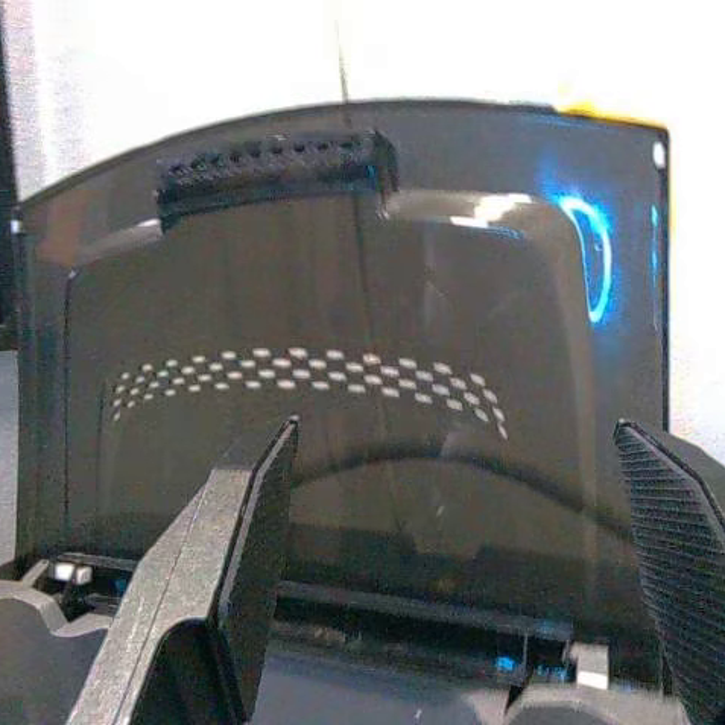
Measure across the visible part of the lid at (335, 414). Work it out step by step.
True size ≈ 27.4 cm
Endpoints: (325, 584), (355, 103)
Size in pixels = √((355 − 325)² + (584 − 103)²) = 482 px
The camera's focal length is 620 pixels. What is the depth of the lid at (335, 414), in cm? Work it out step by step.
Distance from the camera = focal length × true size / size in pixels = 620 × 27.4 / 482 = 35.2 cm
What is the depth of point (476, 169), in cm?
31.4
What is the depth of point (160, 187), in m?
0.384
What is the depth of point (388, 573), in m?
0.351
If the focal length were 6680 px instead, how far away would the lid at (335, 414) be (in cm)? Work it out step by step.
Distance from the camera = focal length × true size / size in pixels = 6680 × 27.4 / 482 = 379.7 cm
